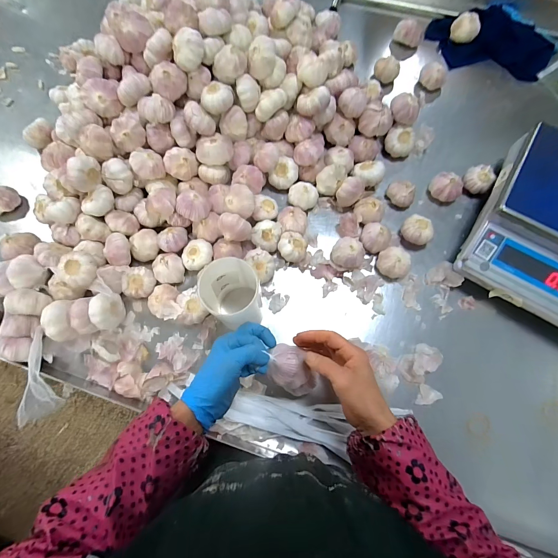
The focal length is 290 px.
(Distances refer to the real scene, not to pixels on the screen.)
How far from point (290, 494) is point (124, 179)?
0.545m

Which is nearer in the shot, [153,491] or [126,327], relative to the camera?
[153,491]

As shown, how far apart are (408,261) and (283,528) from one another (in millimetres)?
448

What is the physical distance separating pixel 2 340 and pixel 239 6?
750 mm

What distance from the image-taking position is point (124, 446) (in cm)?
32.5

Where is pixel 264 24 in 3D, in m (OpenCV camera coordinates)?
(-0.029, -0.502, 0.577)

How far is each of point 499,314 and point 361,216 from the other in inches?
12.78

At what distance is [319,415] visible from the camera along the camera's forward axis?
481mm

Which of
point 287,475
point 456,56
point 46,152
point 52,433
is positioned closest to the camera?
point 287,475

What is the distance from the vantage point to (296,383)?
0.420 metres

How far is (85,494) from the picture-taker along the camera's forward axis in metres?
0.302

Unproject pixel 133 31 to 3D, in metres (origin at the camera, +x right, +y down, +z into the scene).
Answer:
(-0.257, -0.438, 0.518)

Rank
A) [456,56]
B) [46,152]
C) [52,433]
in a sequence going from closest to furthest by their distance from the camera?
[46,152], [456,56], [52,433]

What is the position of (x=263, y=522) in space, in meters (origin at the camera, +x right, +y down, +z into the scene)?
(-0.010, 0.164, 0.198)

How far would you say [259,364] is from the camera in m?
0.380

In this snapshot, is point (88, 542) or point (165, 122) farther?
point (165, 122)

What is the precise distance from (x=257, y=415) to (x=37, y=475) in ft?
4.482

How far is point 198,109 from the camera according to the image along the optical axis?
20.77 inches

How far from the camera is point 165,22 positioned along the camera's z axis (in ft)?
1.780

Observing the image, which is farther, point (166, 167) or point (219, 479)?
point (166, 167)

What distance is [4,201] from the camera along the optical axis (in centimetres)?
57.5

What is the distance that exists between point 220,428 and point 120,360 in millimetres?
207

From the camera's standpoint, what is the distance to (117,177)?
1.724 ft
